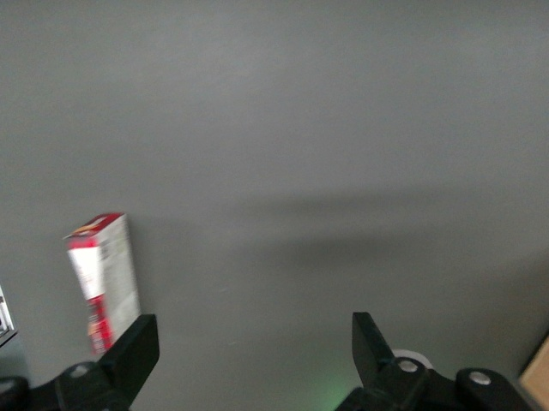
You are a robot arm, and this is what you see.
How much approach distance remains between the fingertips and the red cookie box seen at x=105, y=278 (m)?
Approximately 0.311 metres.
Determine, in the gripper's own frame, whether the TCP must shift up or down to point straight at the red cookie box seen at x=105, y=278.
Down.
